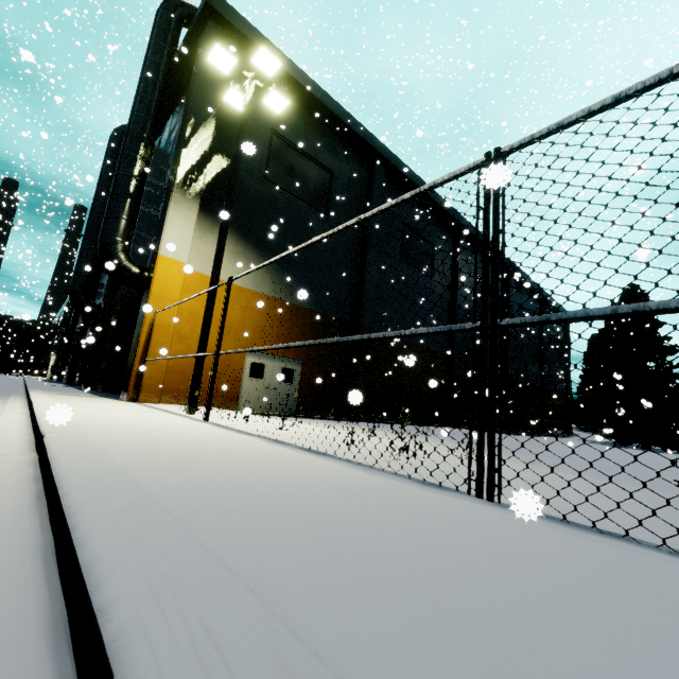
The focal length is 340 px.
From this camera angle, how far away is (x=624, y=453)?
46.4 feet

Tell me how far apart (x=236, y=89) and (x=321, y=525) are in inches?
494

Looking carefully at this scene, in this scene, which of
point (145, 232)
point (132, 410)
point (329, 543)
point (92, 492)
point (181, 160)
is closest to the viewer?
point (329, 543)

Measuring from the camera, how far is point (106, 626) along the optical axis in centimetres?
82

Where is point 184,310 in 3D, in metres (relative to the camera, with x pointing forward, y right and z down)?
(12.48, -5.71, -1.07)

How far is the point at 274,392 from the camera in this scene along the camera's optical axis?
49.2ft

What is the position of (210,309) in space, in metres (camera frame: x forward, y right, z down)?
(8.69, -3.30, -0.77)

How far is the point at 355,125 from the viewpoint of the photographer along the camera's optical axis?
18203mm

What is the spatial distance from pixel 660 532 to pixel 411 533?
1.81 meters

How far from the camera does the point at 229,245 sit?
1388 cm

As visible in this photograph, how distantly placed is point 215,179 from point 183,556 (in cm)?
1509

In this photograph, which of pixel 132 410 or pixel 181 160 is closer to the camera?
pixel 132 410

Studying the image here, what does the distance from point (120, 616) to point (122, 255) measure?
540 inches

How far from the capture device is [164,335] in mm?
11516

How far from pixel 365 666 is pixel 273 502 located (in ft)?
4.02

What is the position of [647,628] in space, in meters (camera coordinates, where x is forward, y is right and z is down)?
(1.07, 0.97, 0.91)

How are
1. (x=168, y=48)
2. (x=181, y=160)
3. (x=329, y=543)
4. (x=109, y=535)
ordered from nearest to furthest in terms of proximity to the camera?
1. (x=109, y=535)
2. (x=329, y=543)
3. (x=181, y=160)
4. (x=168, y=48)

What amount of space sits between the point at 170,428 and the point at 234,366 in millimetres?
8935

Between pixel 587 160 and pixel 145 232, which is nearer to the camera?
pixel 587 160

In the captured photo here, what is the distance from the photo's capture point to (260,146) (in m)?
15.2

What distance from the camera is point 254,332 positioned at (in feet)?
47.1

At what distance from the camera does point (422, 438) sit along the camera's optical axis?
10398 millimetres

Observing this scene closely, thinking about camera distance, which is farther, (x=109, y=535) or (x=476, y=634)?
(x=109, y=535)
